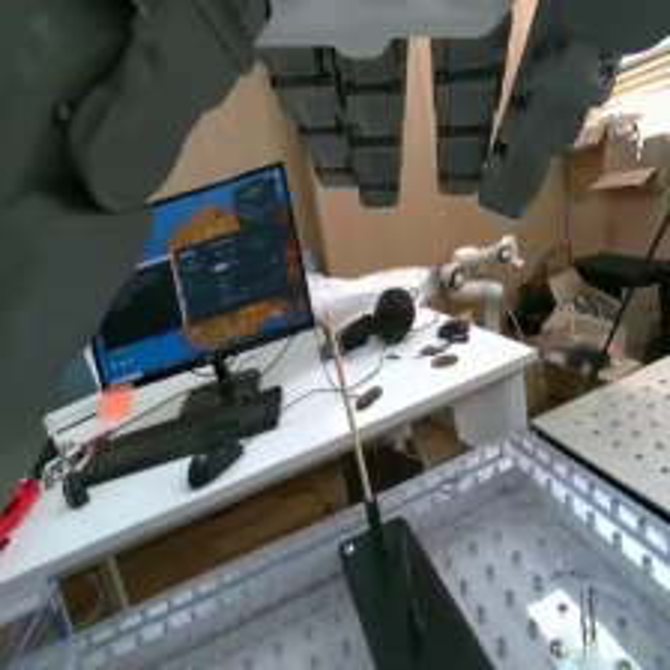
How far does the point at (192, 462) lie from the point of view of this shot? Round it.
Approximately 72 centimeters.
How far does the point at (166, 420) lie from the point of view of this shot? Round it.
Approximately 96 centimeters.
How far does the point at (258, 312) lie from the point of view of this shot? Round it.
Approximately 102 centimeters.
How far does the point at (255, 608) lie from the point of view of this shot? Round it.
Approximately 36 centimeters.
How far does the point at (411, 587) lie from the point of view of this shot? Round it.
Approximately 33 centimeters.
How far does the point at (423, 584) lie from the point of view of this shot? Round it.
Approximately 33 centimeters.
